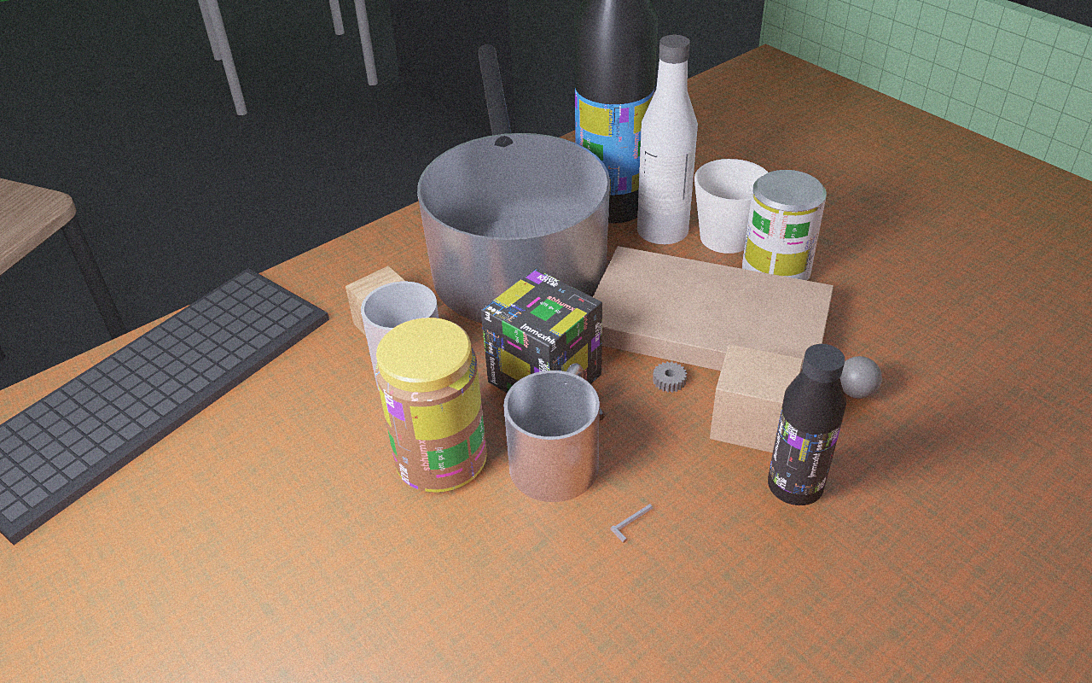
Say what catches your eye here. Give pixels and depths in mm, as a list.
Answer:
- bottle (668, 149): 1003 mm

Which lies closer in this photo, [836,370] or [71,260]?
[836,370]

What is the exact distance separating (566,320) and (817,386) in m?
0.233

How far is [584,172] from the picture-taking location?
104.4 centimetres

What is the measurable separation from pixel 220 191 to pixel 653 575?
1.913 meters

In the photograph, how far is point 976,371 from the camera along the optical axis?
0.920 m

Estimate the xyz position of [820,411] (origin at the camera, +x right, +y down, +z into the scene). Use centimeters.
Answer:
(21.3, 5.4, 73.3)

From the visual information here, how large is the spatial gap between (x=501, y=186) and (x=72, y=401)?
50.3 centimetres

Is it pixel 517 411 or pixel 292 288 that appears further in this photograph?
pixel 292 288

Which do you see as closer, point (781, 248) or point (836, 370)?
point (836, 370)

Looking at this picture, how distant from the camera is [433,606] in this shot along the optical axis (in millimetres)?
747

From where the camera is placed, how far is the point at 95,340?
1956 mm

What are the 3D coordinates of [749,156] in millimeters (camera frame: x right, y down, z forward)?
(262, -238, 1219)

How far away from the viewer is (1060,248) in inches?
41.65

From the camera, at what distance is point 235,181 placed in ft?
7.836

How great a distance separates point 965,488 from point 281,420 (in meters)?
0.621

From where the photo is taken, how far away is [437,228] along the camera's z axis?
3.091 ft

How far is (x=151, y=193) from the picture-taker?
235.9 cm
